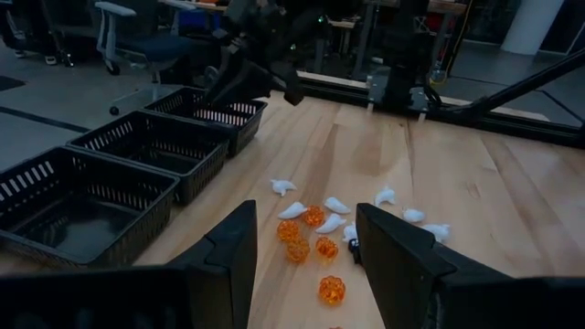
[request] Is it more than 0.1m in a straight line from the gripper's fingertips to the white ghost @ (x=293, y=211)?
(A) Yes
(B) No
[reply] A
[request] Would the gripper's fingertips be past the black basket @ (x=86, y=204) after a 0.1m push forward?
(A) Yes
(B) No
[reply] B
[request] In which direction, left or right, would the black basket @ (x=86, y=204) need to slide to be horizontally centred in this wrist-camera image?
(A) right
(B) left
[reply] A
